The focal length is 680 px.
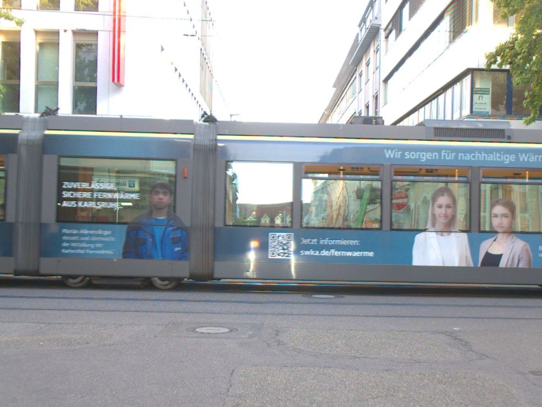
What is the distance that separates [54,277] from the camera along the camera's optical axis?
13.6 meters

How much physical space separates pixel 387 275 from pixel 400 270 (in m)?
0.29

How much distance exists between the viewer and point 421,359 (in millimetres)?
7491

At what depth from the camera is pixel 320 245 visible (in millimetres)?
13429

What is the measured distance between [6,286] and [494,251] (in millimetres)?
9982

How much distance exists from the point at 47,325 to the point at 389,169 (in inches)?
280

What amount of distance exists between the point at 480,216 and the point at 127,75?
48.6 feet

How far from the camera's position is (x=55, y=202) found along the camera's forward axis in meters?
13.4

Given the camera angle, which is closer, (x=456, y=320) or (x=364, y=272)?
(x=456, y=320)

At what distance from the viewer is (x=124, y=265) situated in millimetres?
13406

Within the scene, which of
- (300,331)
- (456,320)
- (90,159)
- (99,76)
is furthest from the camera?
(99,76)

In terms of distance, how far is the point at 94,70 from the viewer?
24.8m

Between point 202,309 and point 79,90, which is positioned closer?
point 202,309

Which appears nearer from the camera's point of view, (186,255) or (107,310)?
(107,310)

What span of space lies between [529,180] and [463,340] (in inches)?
318

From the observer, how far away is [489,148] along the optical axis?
13.5 metres

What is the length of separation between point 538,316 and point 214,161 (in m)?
6.62

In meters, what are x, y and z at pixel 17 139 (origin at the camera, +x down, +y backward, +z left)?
(-1.20, -13.51, 4.98)

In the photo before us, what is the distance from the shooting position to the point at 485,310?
11852 mm

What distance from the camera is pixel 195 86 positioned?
124 ft

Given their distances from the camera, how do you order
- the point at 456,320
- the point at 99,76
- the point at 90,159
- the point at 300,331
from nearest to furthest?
the point at 300,331 → the point at 456,320 → the point at 90,159 → the point at 99,76

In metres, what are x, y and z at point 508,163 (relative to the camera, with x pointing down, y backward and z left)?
(-0.78, -13.54, -4.79)

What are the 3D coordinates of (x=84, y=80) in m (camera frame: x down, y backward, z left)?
(-4.24, -24.73, 6.74)
